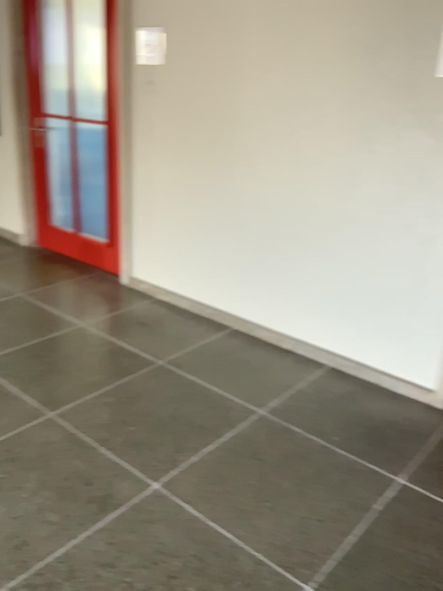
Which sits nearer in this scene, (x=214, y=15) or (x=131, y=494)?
(x=131, y=494)

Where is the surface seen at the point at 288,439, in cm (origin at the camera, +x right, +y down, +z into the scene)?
(29, 62, 245)

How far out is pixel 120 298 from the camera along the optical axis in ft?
12.5

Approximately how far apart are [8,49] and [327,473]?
4.04m

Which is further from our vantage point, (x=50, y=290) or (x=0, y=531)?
(x=50, y=290)

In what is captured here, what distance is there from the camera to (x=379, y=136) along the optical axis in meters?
2.65

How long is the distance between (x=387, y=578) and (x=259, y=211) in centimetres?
200

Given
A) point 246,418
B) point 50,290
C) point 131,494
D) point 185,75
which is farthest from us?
point 50,290

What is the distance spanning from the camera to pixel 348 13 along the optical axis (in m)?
2.61

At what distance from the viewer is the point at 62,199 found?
451 cm

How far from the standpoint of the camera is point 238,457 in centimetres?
231

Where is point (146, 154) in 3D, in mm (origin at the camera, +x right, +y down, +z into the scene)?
(-493, -930, 3695)

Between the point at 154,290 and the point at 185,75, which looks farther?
the point at 154,290

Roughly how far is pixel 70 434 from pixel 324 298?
4.92ft

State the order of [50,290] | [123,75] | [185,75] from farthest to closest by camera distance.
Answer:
1. [50,290]
2. [123,75]
3. [185,75]

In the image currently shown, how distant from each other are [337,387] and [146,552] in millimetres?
1394

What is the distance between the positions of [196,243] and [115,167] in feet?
2.69

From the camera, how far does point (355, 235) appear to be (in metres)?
2.87

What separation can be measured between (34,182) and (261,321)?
246 cm

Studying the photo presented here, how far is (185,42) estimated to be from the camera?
325 cm

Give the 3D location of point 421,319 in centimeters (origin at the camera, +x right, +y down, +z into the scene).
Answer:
(97, 11, 274)

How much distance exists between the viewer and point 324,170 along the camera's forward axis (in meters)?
2.89

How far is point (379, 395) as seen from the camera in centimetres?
283
